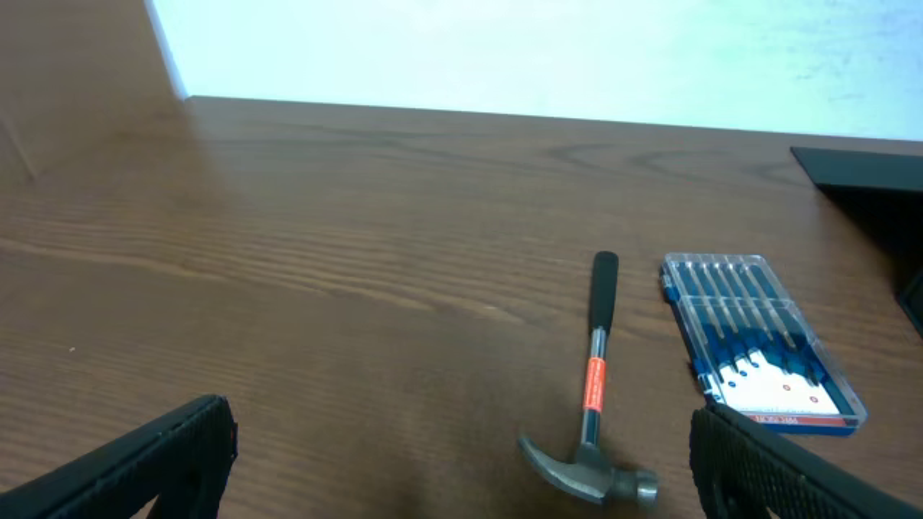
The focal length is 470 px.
Question: What depth does the camera see the blue case at? Roughly is fine. Spell it out.
Answer: two hundred sixty-three millimetres

Question: What depth does the camera see the hammer at? Roughly is fine. Spell it out.
Answer: two hundred eleven millimetres

Question: How long is the blue case, as best you can tell? Roughly is fine. Spell it out.
Answer: one hundred thirty-one millimetres

